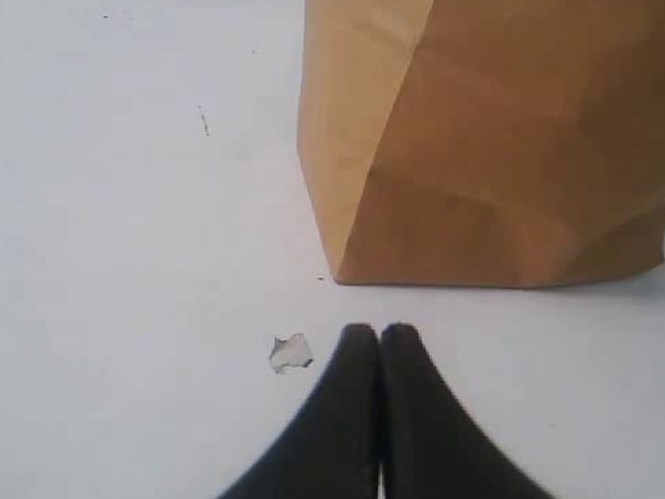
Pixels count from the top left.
Q: the small white crumb at x=291, y=351 further from lens than the point at x=644, y=84
True or false?
A: True
Q: Range to the bag at x=520, y=103?
A: Approx. 268 mm
Q: Of the point at x=664, y=15 and the point at x=607, y=189, which one is farther from the camera?
A: The point at x=607, y=189
Q: What's the distance to the point at x=20, y=416 from the camera position?
A: Approx. 274 mm
Q: Taking depth into account, what's the distance between the point at x=332, y=113 and the small white crumb at x=291, y=351?
A: Approx. 123 mm
